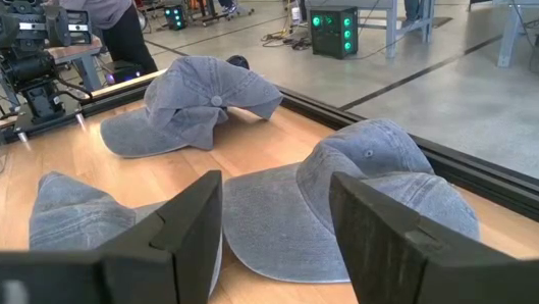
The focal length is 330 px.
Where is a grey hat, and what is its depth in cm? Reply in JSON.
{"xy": [204, 85], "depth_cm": 48.1}
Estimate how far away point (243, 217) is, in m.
0.284
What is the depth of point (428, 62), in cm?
306.3
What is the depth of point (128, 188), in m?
0.421
